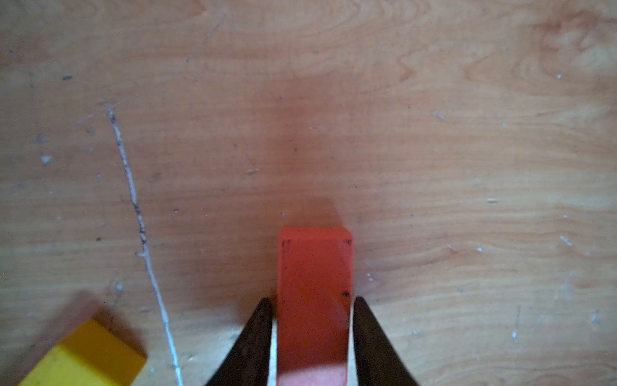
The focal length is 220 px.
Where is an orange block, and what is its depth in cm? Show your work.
Location: (316, 251)
Endpoints: (277, 305), (350, 307)
Size in pixels = √((350 - 277)² + (307 - 305)²) = 73 px
Actual size ≈ 2.7 cm
Distance = focal length × actual size / size in pixels = 220 × 2.7 / 73 = 8.1 cm
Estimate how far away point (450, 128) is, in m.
0.100
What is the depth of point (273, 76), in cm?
8.9
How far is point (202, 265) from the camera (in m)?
0.091
